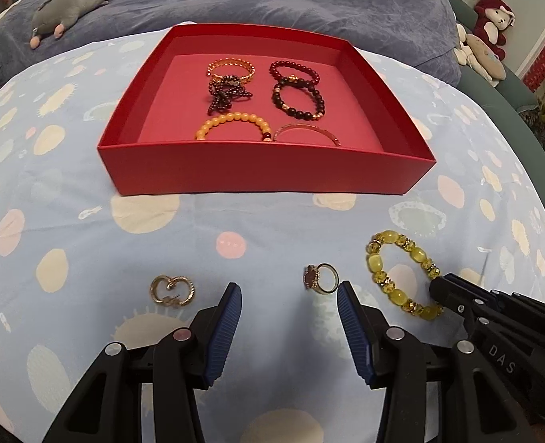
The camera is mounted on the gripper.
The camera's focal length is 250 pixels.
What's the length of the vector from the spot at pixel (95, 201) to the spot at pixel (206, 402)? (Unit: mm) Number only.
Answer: 157
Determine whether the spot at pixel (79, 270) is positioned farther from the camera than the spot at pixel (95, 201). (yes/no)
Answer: no
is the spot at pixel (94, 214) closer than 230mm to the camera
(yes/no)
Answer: yes
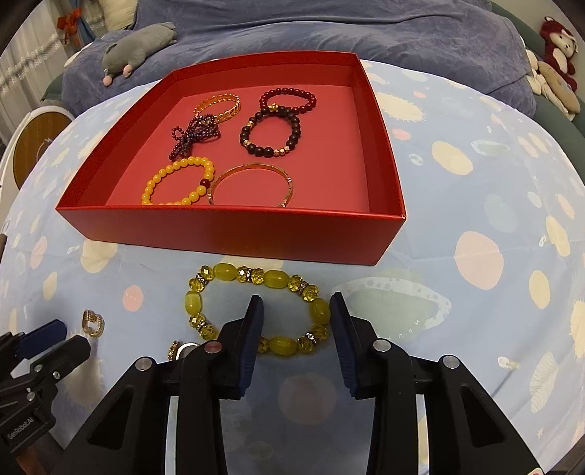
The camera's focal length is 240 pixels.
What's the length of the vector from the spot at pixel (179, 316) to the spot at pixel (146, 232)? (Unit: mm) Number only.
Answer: 56
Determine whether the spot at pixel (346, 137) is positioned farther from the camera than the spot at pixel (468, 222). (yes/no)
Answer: yes
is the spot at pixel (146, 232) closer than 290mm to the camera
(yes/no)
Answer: yes
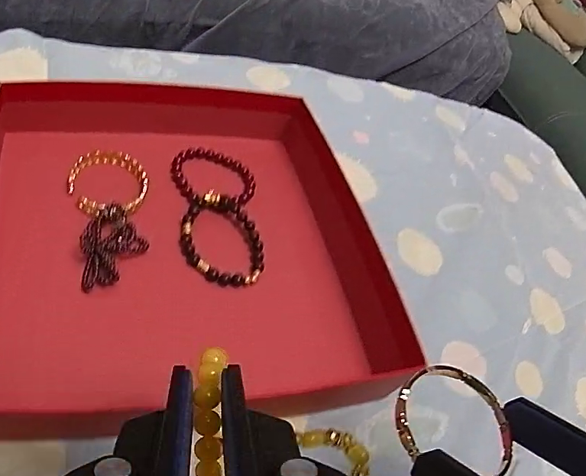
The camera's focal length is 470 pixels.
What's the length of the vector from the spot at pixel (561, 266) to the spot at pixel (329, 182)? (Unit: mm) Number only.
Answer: 320
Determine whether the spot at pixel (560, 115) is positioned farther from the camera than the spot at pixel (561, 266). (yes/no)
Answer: yes
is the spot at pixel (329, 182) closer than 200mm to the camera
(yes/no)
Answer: no
